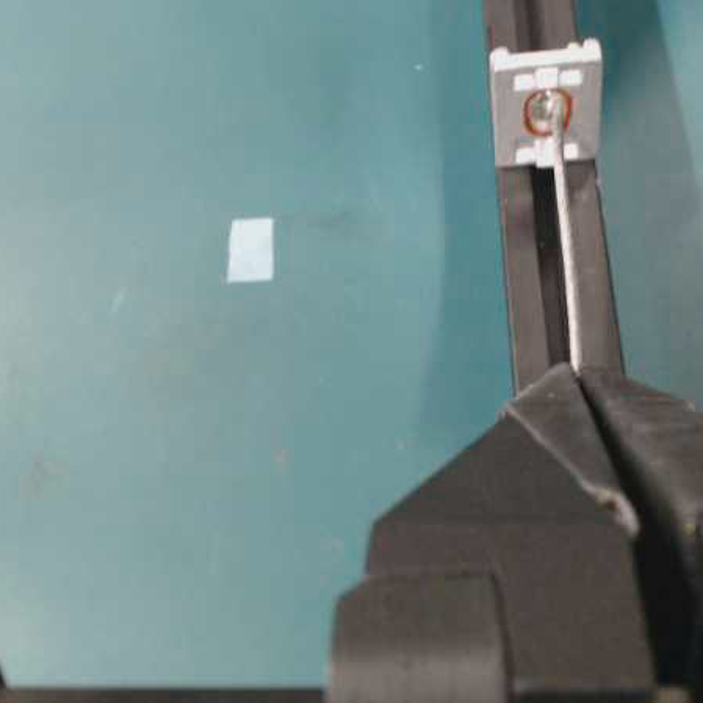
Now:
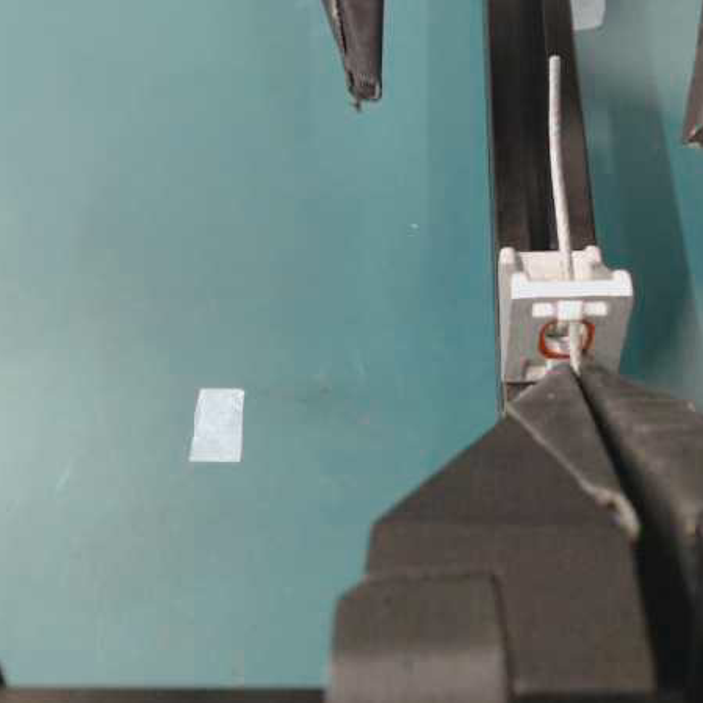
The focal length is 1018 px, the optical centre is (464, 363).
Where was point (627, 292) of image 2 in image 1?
[597, 55]
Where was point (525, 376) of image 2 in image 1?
[515, 158]
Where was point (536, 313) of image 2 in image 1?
[518, 87]
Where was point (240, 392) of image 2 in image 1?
[268, 220]
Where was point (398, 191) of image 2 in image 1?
[402, 38]
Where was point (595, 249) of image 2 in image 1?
[574, 41]
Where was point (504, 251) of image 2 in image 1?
[493, 53]
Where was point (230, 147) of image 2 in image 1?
[246, 12]
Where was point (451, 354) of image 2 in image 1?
[458, 175]
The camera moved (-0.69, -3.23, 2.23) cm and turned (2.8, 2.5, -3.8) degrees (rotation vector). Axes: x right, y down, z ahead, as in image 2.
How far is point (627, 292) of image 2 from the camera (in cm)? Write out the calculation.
In image 1: (597, 55)
Lens distortion: small
Corrected for the turn = (597, 55) rotated by (-2.8, -2.5, 3.8) degrees = (569, 118)
Parallax in y = 118 - 292 = -174 px
Pixels from centre = 118 - 363 = -245 px
Depth = (focal length × move down - pixels from centre × move ahead) / parallax = (1018 × (-3.23) - (-245) × 2.23) / (-174) = (-3288.14 - (-546.35)) / (-174) = -2741.79 / (-174) = 15.8 cm
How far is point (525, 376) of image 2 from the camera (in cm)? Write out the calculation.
In image 1: (515, 158)
Lens distortion: small
Corrected for the turn = (515, 158) rotated by (-2.8, -2.5, 3.8) degrees = (482, 212)
Parallax in y = 212 - 376 = -164 px
Pixels from centre = 212 - 363 = -151 px
Depth = (focal length × move down - pixels from centre × move ahead) / parallax = (1018 × (-3.23) - (-151) × 2.23) / (-164) = (-3288.14 - (-336.73)) / (-164) = -2951.41 / (-164) = 18.0 cm
